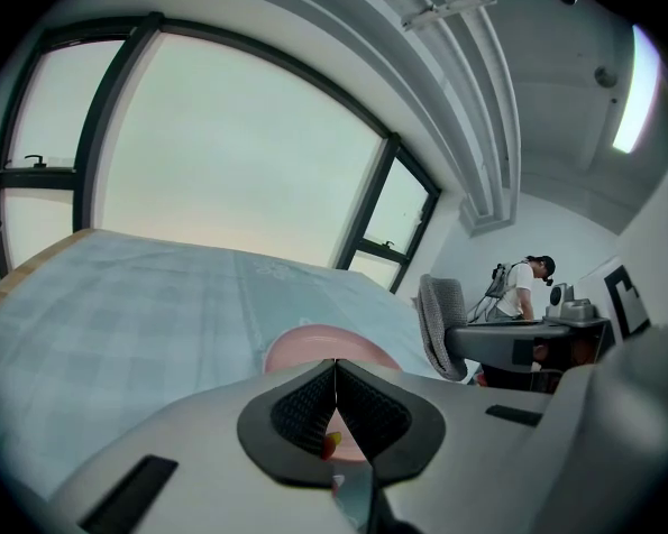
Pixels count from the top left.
The point at column 203, row 250 or the point at column 258, row 332: which one is farther away from the camera?
A) the point at column 258, row 332 B) the point at column 203, row 250
B) the point at column 203, row 250
Measure how far the point at column 414, row 237 and the point at column 410, row 223 are from each other.
A) 0.10 m B) 0.18 m
B) 0.18 m
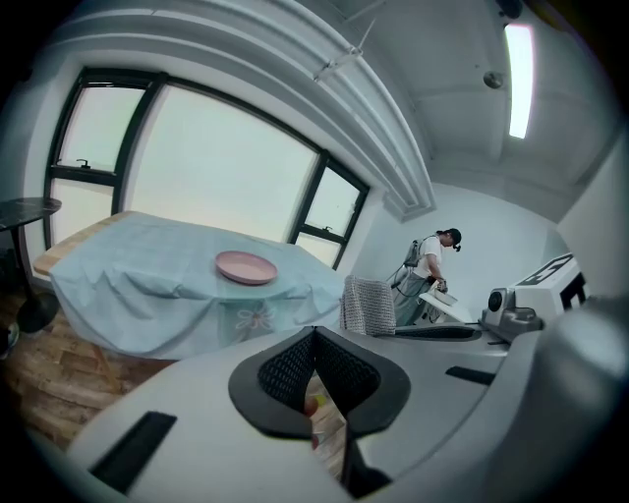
The plate at column 246, row 267 or the cloth at column 368, row 304: which one is farther away from the camera?
A) the plate B) the cloth
A) the plate
Measure how far the point at column 336, row 276 and the cloth at column 368, row 304 are from each other.
A) 0.81 m B) 2.57 m C) 1.44 m D) 0.45 m
A) 0.81 m
